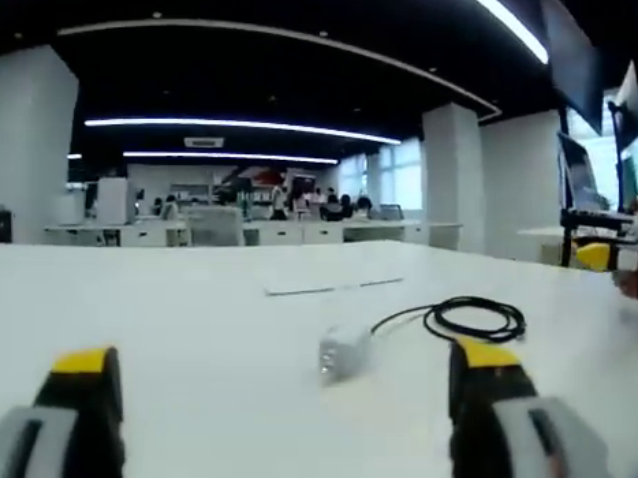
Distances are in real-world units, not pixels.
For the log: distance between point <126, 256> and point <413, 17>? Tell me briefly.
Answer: roughly 10.3 ft
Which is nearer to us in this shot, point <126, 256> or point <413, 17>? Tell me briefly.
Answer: Point <126, 256> is in front.
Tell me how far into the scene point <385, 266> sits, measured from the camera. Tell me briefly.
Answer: Maybe 2.4 ft.
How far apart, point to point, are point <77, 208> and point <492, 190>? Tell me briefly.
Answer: Somewhere around 20.0 ft.
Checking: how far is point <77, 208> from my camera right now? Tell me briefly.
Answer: Estimated at 6.2 ft.
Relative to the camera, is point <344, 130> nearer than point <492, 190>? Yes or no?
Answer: no
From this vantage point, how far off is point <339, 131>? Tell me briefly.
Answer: It's roughly 17.3 ft from the lens.
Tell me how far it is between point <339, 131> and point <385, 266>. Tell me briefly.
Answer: They're about 16.4 ft apart.
